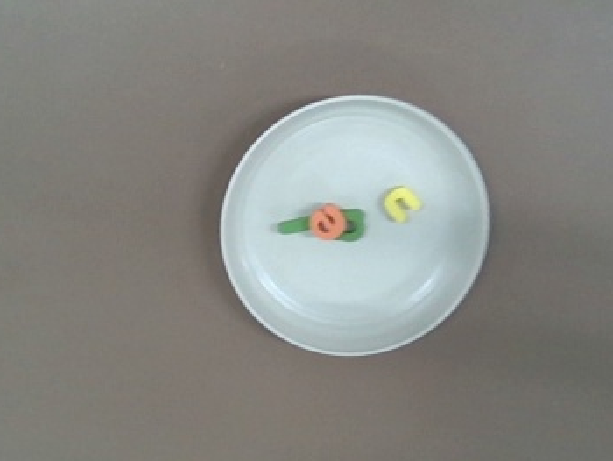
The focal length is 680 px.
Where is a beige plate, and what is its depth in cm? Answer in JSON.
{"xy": [275, 293], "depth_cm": 52.9}
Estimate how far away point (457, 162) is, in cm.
50.1
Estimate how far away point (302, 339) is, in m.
0.531
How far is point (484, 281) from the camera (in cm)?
54.2
